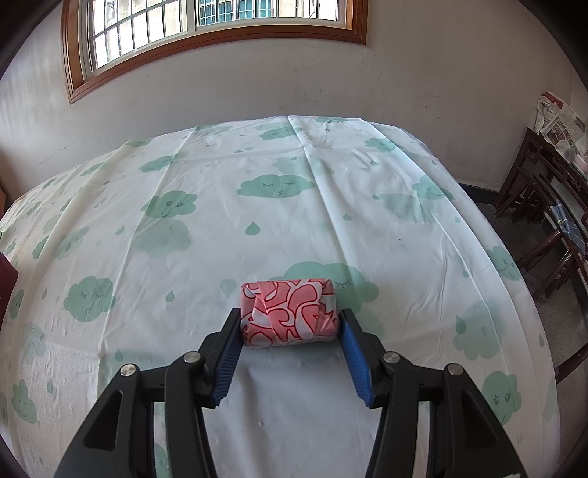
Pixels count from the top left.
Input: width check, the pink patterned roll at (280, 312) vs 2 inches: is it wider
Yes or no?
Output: no
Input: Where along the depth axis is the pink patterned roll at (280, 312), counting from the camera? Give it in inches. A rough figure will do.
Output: 4
